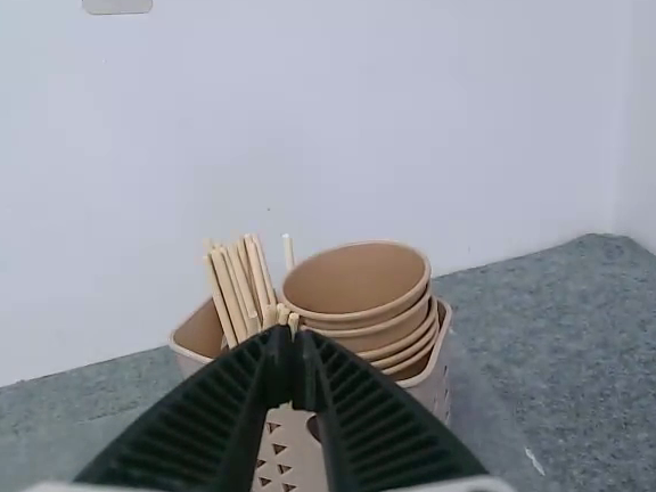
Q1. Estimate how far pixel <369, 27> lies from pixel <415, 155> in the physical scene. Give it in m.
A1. About 0.141 m apart.

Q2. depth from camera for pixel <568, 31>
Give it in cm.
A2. Estimated at 54.7 cm.

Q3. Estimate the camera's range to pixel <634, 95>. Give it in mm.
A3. About 582 mm from the camera.

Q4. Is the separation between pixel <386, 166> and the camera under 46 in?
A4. Yep

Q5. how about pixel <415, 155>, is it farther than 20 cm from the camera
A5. Yep

